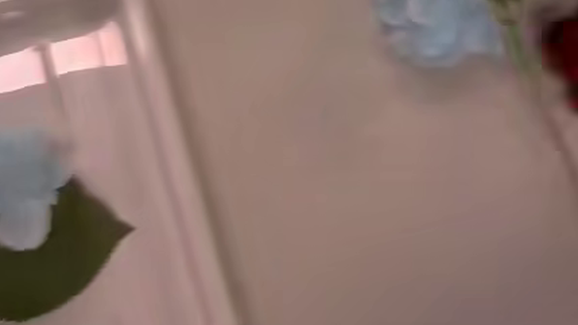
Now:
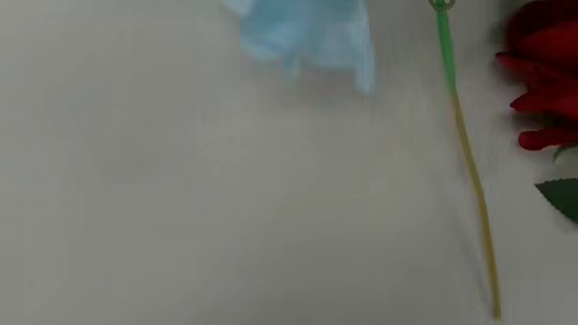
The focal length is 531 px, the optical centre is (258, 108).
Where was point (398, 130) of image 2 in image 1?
[498, 109]
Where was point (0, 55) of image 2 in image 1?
[252, 93]
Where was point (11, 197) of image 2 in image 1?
[270, 183]
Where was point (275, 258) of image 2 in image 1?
[442, 204]
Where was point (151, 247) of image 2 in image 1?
[362, 206]
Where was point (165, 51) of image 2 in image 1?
[348, 78]
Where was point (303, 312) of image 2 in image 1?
[469, 241]
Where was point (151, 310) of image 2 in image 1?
[370, 252]
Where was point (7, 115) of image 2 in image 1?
[261, 129]
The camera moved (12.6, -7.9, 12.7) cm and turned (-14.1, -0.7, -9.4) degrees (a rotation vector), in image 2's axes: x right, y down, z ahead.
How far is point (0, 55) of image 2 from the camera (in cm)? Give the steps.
In image 1: (252, 93)
Lens distortion: small
Corrected for the turn = (252, 93) rotated by (14.1, 0.7, 9.4) degrees = (272, -41)
Parallax in x = 272 − 0 = 272 px
Pixels from centre = 272 − 258 = 14 px
Depth = (focal length × move right − pixels from centre × move ahead) / parallax = (531 × 12.6 − 14 × 12.7) / 272 = (6690.6 − 177.8) / 272 = 6512.8 / 272 = 23.9 cm
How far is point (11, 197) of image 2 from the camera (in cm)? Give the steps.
In image 1: (270, 183)
Lens distortion: small
Corrected for the turn = (270, 183) rotated by (14.1, 0.7, 9.4) degrees = (275, 54)
Parallax in x = 275 − 11 = 264 px
Pixels from centre = 275 − 258 = 17 px
Depth = (focal length × move right − pixels from centre × move ahead) / parallax = (531 × 12.6 − 17 × 12.7) / 264 = (6690.6 − 215.9) / 264 = 6474.7 / 264 = 24.5 cm
